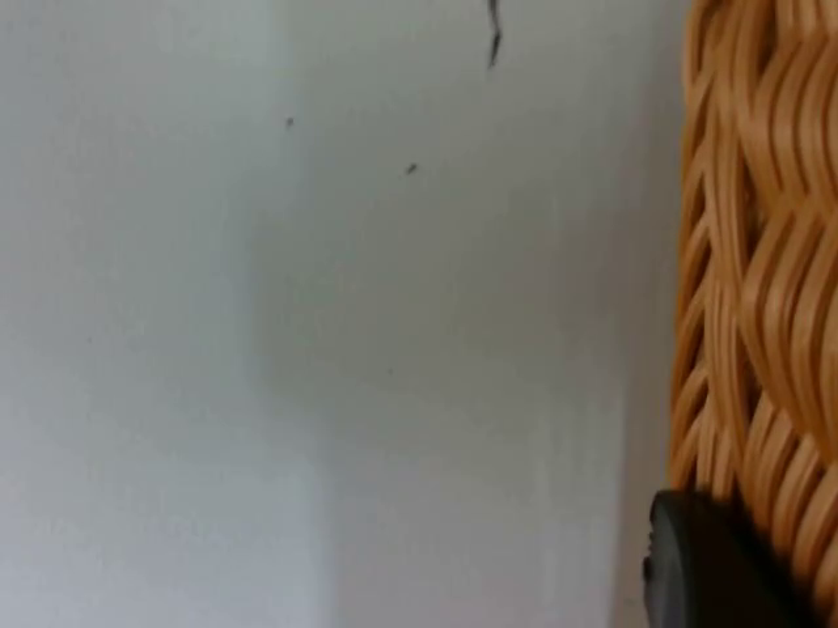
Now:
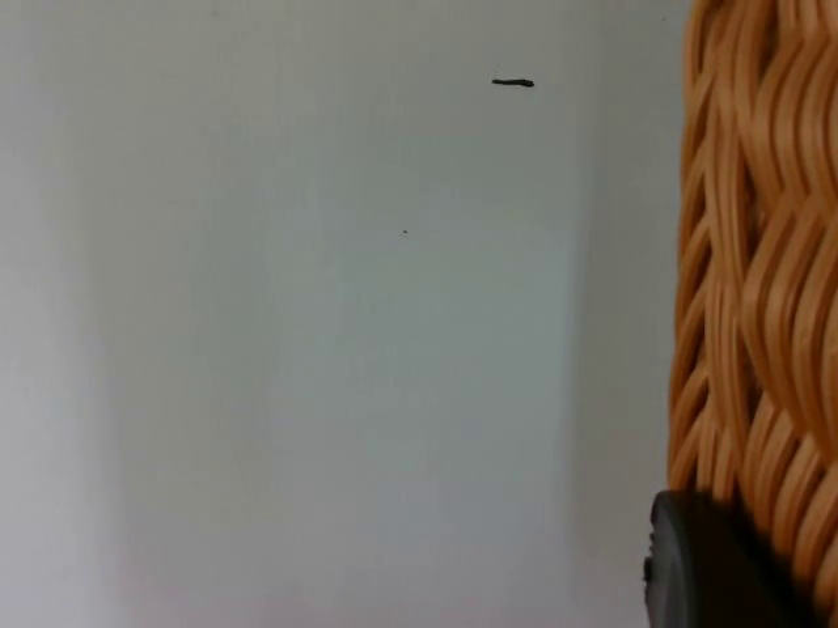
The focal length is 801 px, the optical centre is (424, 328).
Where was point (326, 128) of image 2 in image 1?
[547, 499]
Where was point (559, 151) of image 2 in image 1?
out of view
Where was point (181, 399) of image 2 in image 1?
out of view
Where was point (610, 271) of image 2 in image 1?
out of view
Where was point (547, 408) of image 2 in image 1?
out of view
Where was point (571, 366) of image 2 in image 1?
out of view
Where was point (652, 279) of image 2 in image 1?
out of view
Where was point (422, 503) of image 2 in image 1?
out of view
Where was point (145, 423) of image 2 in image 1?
out of view
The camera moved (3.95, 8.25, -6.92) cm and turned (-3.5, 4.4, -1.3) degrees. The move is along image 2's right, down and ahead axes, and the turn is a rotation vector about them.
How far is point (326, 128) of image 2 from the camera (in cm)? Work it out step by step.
Match in image 1: (547, 499)
Lens distortion: small
Corrected for the turn = (547, 499) rotated by (3.5, -4.4, 1.3) degrees = (480, 449)
Disparity in y = 449 - 128 = 321 px
Pixels from centre = 449 - 328 = 121 px
Depth = (focal length * move down - pixels from centre * move ahead) / disparity = (801 * 8.25 - 121 * (-6.92)) / 321 = (6608.25 - (-837.32)) / 321 = 7445.57 / 321 = 23.2 cm
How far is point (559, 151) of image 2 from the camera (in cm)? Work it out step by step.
Match in image 1: out of view, so can't triangulate
Depth ≈ 26.3 cm
